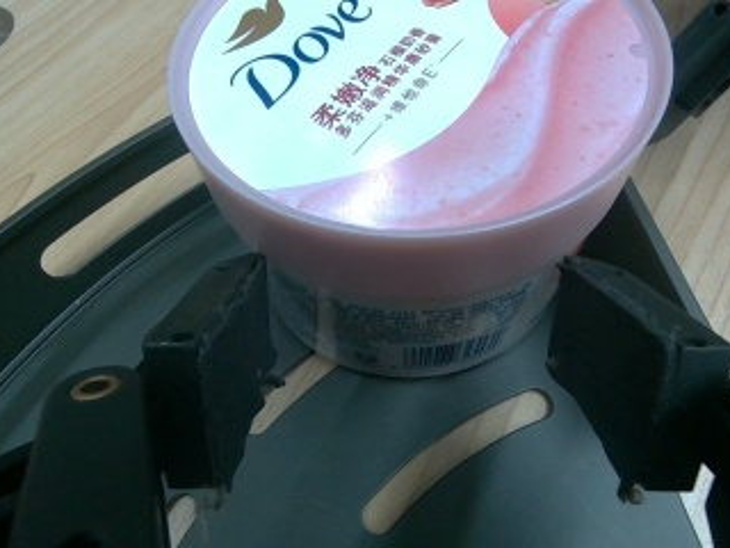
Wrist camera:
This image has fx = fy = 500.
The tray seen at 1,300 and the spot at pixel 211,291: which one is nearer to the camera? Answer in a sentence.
For the tray seen at 1,300 versus the spot at pixel 211,291, closer to the camera is the spot at pixel 211,291.
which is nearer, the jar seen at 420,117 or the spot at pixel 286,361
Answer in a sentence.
The nearer to the camera, of the jar seen at 420,117 and the spot at pixel 286,361, is the jar seen at 420,117.
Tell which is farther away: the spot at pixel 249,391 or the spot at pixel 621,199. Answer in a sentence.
Of the pair the spot at pixel 249,391 and the spot at pixel 621,199, the one farther out is the spot at pixel 621,199.
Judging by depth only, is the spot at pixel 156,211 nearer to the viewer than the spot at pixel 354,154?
Nope.
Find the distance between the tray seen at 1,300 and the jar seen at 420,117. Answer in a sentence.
distance from the tray seen at 1,300 to the jar seen at 420,117 is roughly 12.0 centimetres
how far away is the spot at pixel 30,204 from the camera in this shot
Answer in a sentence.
Seen from the camera, the spot at pixel 30,204 lies at a depth of 12.9 centimetres.
